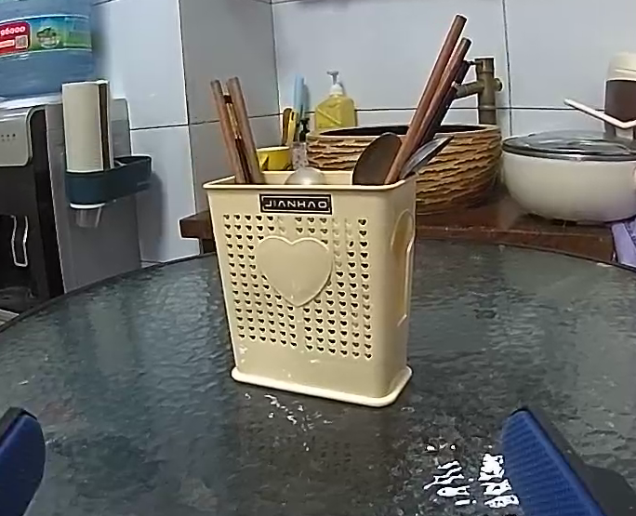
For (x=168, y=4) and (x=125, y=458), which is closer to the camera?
(x=125, y=458)

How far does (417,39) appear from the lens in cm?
129.5

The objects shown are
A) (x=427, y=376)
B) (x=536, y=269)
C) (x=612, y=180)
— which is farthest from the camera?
(x=612, y=180)

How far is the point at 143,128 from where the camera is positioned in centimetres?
116.9

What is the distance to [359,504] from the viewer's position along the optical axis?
29.5 cm

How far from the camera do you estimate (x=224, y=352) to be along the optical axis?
0.50 m

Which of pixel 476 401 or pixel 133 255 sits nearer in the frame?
pixel 476 401

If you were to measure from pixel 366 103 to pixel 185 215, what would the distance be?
1.758ft

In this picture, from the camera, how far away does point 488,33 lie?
1.23 meters

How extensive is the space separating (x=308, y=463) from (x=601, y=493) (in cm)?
27.3

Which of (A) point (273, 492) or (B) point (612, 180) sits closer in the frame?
(A) point (273, 492)

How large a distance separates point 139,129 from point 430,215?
639 millimetres

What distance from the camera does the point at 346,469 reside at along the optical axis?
1.077ft

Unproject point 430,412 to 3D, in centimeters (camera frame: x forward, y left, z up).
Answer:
(38.6, -7.9, -10.7)

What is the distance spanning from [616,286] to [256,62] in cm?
103.8

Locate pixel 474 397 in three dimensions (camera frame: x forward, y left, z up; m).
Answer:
(0.401, -0.116, -0.102)

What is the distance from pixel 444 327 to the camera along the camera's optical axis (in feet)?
1.75

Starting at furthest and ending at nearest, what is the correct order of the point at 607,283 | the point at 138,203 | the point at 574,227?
the point at 138,203, the point at 574,227, the point at 607,283

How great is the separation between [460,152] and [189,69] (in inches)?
22.44

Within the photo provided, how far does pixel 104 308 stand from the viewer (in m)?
0.62

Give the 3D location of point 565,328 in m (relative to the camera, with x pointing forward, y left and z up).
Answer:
(0.506, -0.236, -0.067)

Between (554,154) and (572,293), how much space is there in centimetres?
32.4

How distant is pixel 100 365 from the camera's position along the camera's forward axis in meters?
0.48
